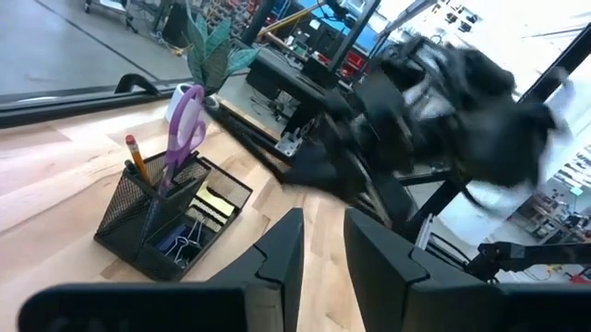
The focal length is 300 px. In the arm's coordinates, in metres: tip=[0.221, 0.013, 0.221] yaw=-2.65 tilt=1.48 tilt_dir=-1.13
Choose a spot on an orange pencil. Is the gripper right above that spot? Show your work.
Orange pencil: pixel (137, 154)
Where the gripper would land: below the picture
Gap right in the picture ≈ -0.116 m
Gap up in the picture ≈ 0.172 m
Picture right, in the arm's axes = (cos(yaw), sin(yaw)) = (cos(-2.65), sin(-2.65)) = (-0.882, -0.472)
Picture up, in the arm's axes = (-sin(yaw), cos(yaw)) = (0.472, -0.882)
Move = gap right × picture right + gap up × picture up = -0.116 × (-0.882, -0.472) + 0.172 × (0.472, -0.882) = (0.183, -0.097) m
Target = tip + move = (0.221, 0.013) + (0.183, -0.097) = (0.404, -0.084) m
Distance to move = √(0.183² + (-0.097)²) = 0.207 m
Lined up (within 0.02 m)? 0.207 ≥ 0.02, so no
